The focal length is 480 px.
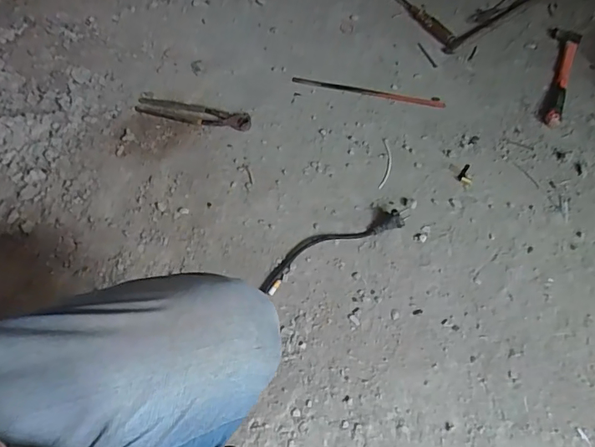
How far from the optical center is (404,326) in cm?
73.5

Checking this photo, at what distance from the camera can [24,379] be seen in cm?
32.9

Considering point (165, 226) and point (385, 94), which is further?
point (385, 94)

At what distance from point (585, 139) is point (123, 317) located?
0.900m

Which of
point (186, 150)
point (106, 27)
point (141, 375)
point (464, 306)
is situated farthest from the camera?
point (106, 27)

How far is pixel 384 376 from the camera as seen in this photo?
70.3 cm

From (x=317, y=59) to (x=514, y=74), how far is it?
0.407m

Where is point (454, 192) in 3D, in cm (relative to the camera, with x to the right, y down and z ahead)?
(27.7, -5.4, 85.0)

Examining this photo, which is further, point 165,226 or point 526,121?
point 526,121

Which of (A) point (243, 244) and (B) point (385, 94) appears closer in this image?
(A) point (243, 244)

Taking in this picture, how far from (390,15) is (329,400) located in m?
0.817

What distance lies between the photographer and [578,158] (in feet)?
2.904

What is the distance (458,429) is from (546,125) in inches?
23.45

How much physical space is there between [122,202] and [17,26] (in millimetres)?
495

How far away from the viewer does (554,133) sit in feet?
3.016

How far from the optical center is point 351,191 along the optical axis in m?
0.843

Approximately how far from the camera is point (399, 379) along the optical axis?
2.301ft

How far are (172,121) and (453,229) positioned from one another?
21.77 inches

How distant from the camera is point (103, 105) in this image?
917 mm

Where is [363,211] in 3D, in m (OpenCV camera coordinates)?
(0.113, -0.021, 0.827)

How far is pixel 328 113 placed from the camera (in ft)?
3.081

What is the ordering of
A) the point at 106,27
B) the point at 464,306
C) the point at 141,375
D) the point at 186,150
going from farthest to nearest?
the point at 106,27, the point at 186,150, the point at 464,306, the point at 141,375

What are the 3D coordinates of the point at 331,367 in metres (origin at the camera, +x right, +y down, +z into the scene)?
(0.050, 0.212, 0.707)
